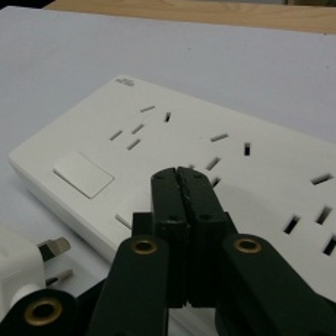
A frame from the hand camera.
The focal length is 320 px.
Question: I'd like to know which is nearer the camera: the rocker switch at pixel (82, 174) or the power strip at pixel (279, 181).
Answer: Closer: the power strip

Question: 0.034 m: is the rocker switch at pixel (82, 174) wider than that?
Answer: no

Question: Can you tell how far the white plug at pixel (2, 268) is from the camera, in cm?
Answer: About 10 cm.

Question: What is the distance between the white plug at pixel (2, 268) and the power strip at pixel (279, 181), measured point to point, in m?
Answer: It's about 0.10 m.

